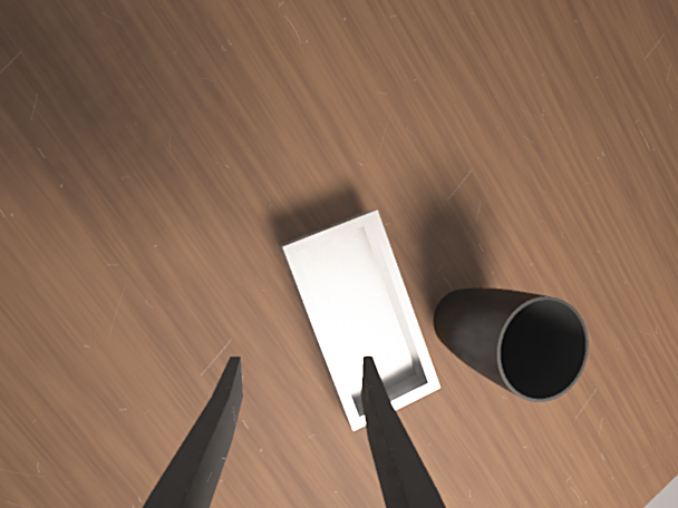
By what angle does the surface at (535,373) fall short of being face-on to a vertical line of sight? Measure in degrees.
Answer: Approx. 89°.
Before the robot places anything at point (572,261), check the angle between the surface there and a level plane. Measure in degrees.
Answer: Approx. 0°.
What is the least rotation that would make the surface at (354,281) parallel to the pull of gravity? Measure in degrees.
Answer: Approx. 90°.
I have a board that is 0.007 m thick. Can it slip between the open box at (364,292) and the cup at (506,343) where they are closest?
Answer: Yep.
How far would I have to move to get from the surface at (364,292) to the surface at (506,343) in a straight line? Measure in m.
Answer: Approx. 0.097 m.
